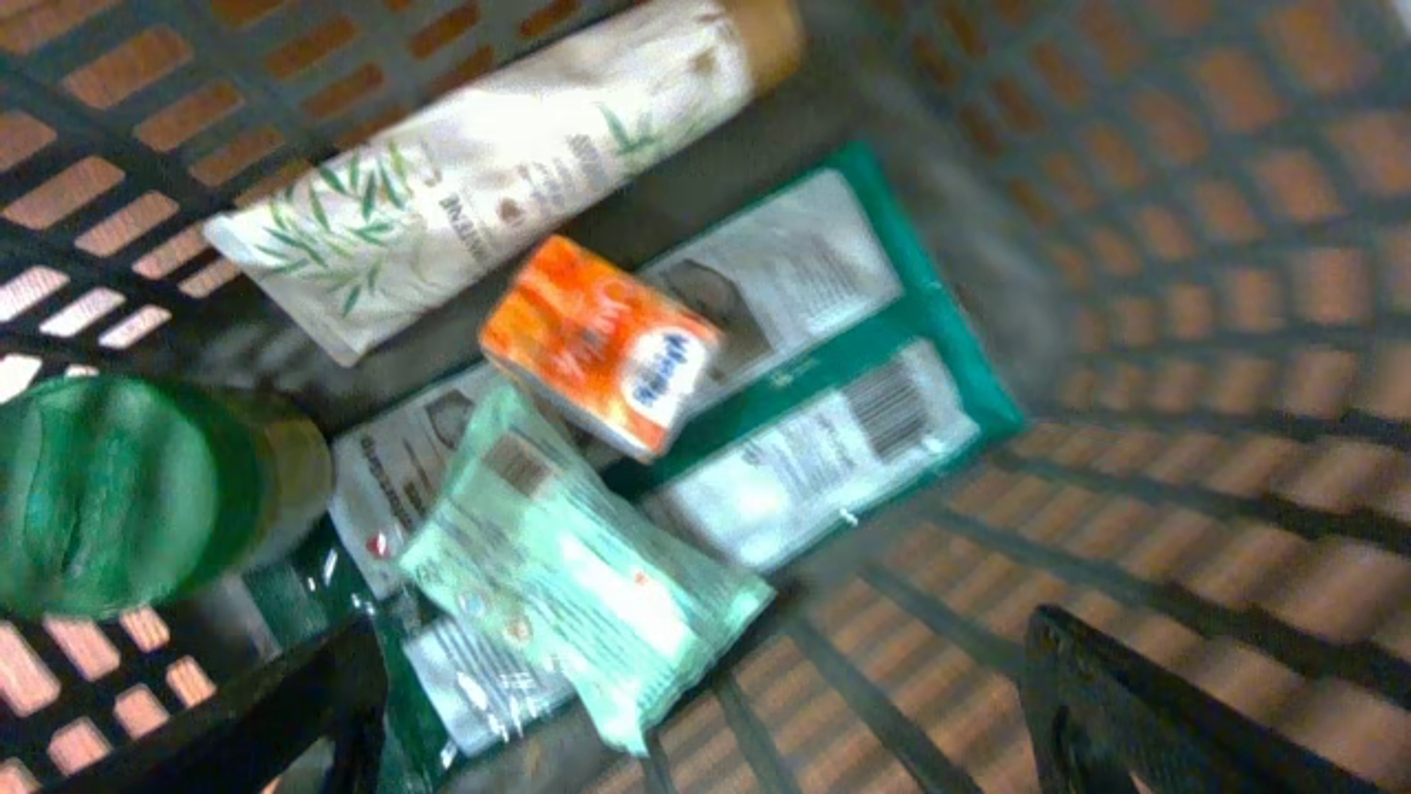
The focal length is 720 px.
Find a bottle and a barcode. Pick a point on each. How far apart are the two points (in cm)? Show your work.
Bottle: at (164, 475), depth ≈ 18.6 cm
Barcode: at (885, 395), depth ≈ 29.3 cm
Offset across the image ≈ 21.6 cm
Depth offset = 29.3 - 18.6 = 10.7 cm
Distance = √(offset across the image² + depth offset²) = √(21.6² + 10.7²) = 24.1 cm
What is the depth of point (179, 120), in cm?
18.3
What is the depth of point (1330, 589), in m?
0.16
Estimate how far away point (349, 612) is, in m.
0.27
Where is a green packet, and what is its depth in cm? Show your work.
Pixel: (536, 554)
Opposite edges: (445, 475), (699, 673)
Size in the image = √((699 - 445)² + (673 - 475)²) = 322 px
Physical size ≈ 11.1 cm
Depth = focal length × physical size / size in the image = 720 × 11.1 / 322 = 24.8 cm
